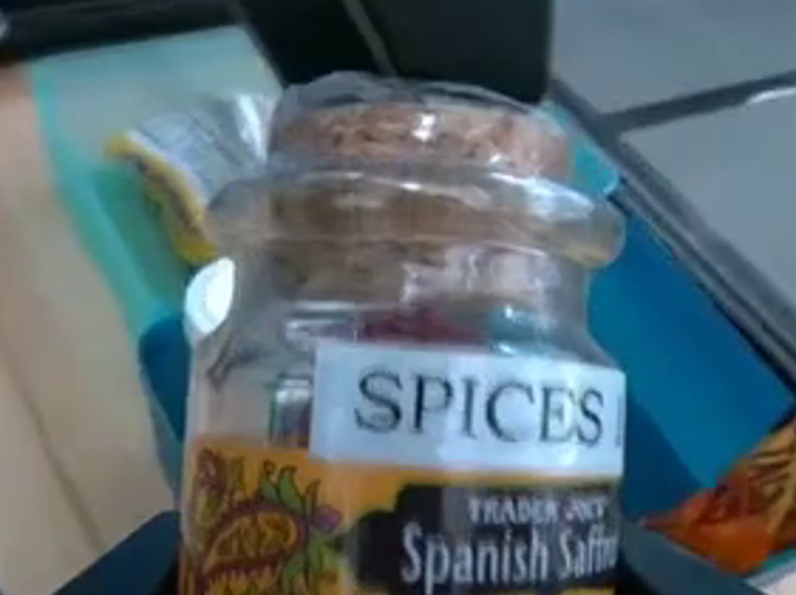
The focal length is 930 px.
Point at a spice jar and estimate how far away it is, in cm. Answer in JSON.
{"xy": [406, 383], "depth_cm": 7.4}
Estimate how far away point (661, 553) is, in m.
0.09
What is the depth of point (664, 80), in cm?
224.4
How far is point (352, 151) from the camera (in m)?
0.08
